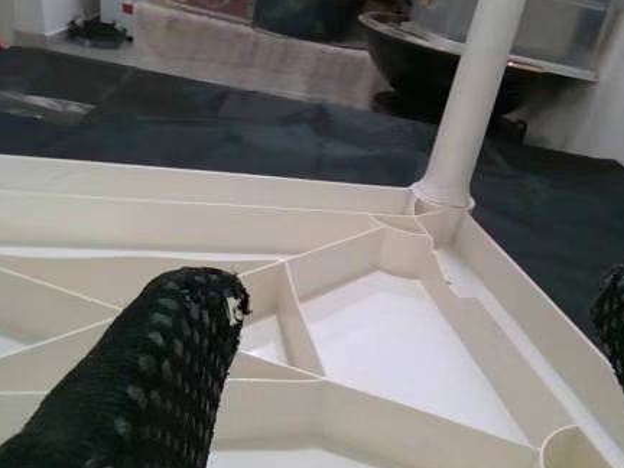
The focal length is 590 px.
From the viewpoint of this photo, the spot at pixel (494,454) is two hundred forty-six millimetres away.
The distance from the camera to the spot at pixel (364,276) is four hundred two millimetres.
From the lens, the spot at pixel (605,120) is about eight hundred seventy millimetres away.
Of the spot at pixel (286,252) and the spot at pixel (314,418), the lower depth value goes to the spot at pixel (314,418).
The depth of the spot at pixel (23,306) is two hundred ninety-two millimetres.
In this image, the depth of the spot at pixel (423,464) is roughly two hundred fifty-five millimetres.
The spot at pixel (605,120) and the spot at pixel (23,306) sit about eight hundred fifty millimetres from each other.
